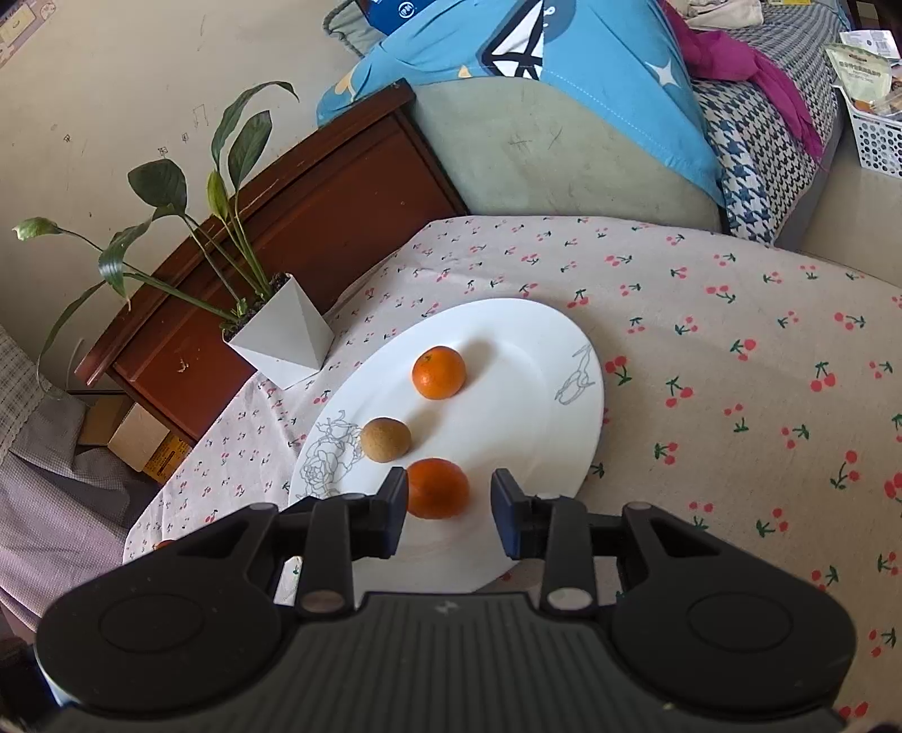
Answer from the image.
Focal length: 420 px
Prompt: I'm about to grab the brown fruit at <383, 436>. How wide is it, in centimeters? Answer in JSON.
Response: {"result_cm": 2.9}

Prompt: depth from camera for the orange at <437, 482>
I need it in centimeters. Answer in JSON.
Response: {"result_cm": 18.1}

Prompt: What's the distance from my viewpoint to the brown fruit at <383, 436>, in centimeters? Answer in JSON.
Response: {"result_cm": 23.2}

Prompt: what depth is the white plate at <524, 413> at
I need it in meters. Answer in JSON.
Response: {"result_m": 0.214}

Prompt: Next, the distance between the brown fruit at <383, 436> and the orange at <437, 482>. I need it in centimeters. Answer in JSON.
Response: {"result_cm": 6.0}

